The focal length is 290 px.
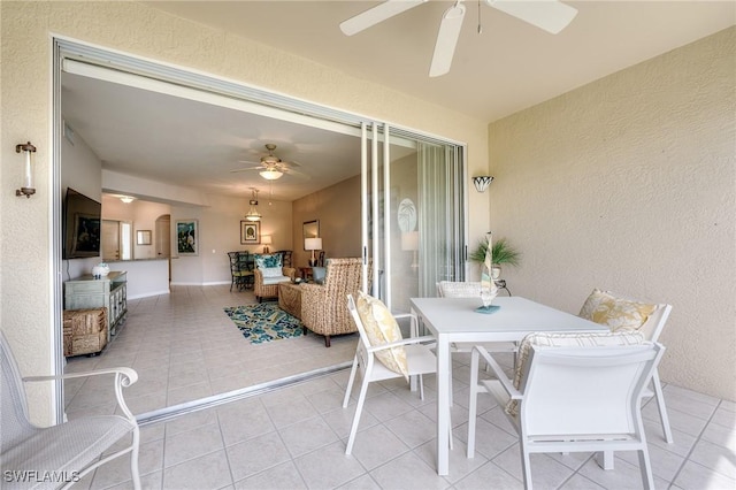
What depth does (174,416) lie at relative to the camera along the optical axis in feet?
6.74

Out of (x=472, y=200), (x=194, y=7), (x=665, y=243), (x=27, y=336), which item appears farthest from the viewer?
(x=472, y=200)

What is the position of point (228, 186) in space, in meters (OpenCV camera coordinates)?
(-3.55, -1.47, 7.33)

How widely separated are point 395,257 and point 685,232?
249cm

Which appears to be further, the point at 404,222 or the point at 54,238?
the point at 404,222

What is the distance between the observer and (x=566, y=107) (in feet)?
10.3

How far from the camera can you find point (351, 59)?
101 inches

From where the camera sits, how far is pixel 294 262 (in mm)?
9477

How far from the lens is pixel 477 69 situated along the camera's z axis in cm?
272

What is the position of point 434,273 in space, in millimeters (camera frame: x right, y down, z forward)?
(831, 354, 3627)

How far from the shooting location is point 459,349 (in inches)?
86.5

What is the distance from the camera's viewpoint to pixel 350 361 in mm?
2973

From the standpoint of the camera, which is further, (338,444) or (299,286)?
(299,286)

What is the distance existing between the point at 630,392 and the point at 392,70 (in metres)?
2.87

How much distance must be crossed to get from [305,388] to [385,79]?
9.85 ft

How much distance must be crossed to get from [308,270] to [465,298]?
16.6ft

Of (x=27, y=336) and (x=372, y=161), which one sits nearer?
(x=27, y=336)

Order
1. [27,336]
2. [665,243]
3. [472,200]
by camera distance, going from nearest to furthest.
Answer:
1. [27,336]
2. [665,243]
3. [472,200]

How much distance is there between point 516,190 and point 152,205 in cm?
1105

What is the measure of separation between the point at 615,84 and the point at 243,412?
4.35 meters

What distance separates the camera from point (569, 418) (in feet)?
3.83

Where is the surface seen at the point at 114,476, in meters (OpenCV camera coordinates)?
(-1.33, 1.21, 1.51)

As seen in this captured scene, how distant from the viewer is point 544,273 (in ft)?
10.9
